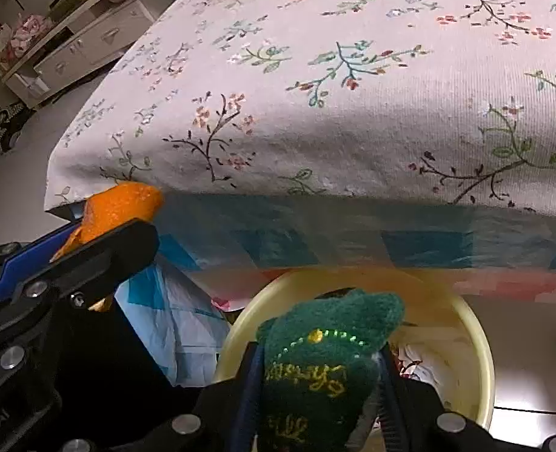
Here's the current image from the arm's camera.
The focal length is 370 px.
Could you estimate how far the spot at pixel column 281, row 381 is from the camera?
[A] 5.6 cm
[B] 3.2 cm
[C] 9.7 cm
[C] 9.7 cm
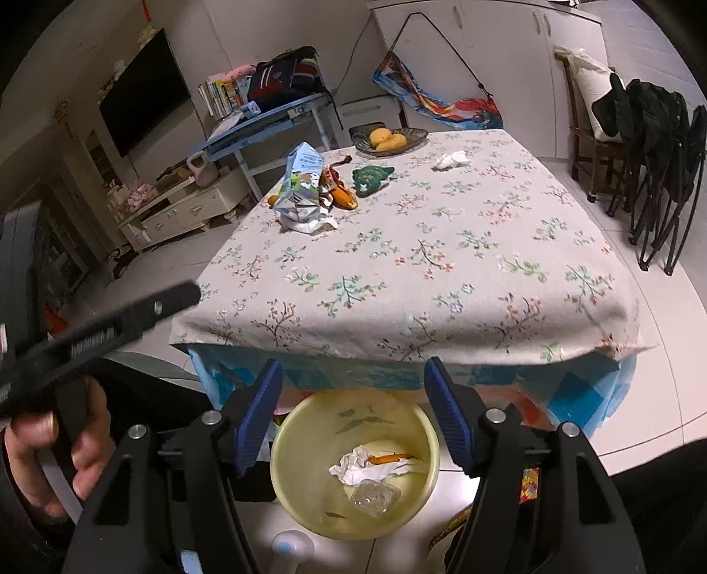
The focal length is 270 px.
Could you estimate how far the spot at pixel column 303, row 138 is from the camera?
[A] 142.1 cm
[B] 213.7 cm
[A] 142.1 cm
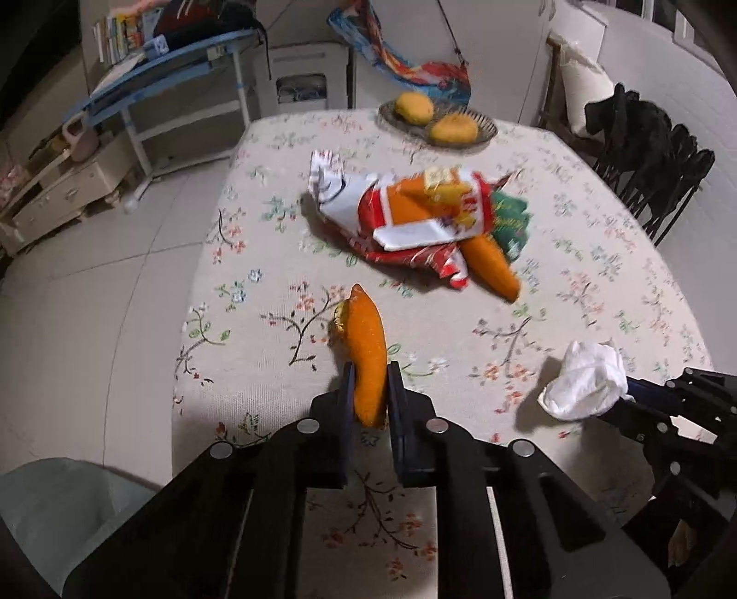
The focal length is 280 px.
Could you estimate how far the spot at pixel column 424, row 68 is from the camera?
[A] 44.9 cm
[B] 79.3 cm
[B] 79.3 cm
